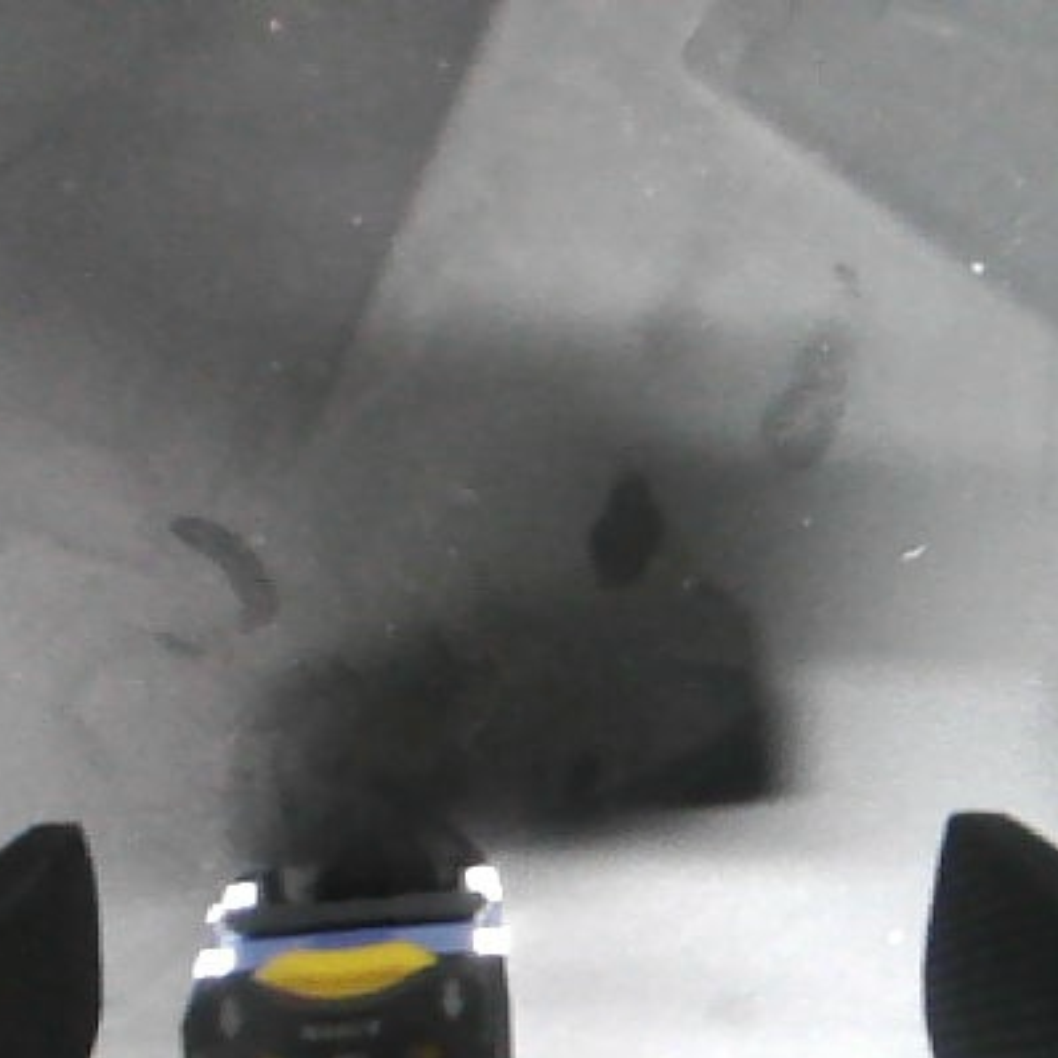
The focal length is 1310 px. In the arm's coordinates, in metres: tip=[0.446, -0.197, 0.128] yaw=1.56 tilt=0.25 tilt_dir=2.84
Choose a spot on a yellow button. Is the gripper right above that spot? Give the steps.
Yellow button: pixel (315, 971)
Where the gripper would land: (515, 917)
Error right in the image ≈ -0.018 m
Error up in the image ≈ 0.000 m
Image right, in the arm's axes = (cos(yaw), sin(yaw)) = (cos(1.56), sin(1.56)) = (0.011, 1.000)
Image up, in the arm's axes = (-sin(yaw), cos(yaw)) = (-1.000, 0.011)
Move = error right · image right + error up · image up = -0.018 · (0.011, 1.000) + 0.000 · (-1.000, 0.011) = (0.000, -0.018) m
New position = tip + move = (0.446, -0.197) + (0.000, -0.018) = (0.446, -0.215) m
Distance to move = √(0.000² + (-0.018)²) = 0.018 m
Lined up (within 0.02 m)? 0.018 < 0.02, so yes
